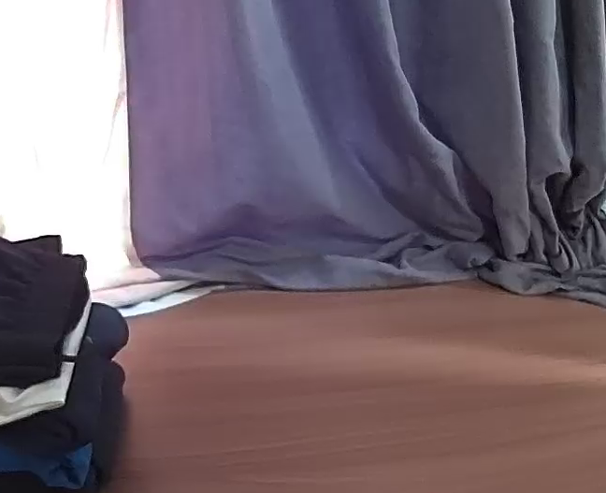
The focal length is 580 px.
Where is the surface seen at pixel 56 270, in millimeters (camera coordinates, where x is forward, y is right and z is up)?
(434, -198, -16)

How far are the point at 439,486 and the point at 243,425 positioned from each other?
0.195m

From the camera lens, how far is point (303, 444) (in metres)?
0.501

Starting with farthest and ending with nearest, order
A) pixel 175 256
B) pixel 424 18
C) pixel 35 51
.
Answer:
pixel 175 256, pixel 424 18, pixel 35 51

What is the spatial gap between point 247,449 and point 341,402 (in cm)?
11.7

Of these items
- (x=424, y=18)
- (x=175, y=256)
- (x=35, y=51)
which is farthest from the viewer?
(x=175, y=256)

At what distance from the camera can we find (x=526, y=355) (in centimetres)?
65.2

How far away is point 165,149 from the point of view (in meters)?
0.723

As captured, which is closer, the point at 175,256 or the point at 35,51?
the point at 35,51

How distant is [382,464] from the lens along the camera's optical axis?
47.8 centimetres

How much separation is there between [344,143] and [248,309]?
267mm

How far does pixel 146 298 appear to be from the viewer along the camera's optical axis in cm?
76.5

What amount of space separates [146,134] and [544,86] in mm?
516

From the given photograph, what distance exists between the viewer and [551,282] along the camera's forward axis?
2.654ft

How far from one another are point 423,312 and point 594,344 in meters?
0.240

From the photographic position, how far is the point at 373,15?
0.655m

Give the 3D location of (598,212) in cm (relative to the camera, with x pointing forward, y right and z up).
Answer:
(77.9, 44.3, 6.5)

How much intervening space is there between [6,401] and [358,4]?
0.581 metres

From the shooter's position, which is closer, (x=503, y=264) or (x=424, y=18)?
(x=424, y=18)

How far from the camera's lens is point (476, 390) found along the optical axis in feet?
1.923

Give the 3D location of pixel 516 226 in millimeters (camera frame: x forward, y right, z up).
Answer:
(779, 305, 35)

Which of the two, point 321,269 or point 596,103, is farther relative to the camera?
point 321,269

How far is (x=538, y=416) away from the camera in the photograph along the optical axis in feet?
1.772
